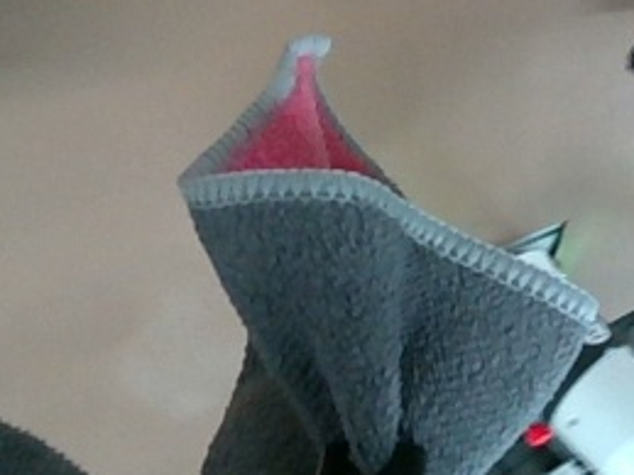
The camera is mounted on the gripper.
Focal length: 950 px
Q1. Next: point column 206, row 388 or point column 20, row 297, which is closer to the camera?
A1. point column 20, row 297

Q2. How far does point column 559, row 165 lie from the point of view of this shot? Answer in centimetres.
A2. 96.3

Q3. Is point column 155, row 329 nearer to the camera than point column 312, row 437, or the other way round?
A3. point column 312, row 437

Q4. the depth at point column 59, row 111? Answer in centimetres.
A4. 55.2

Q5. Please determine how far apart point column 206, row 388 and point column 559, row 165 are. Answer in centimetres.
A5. 41.7

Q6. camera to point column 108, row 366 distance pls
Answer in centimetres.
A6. 72.9

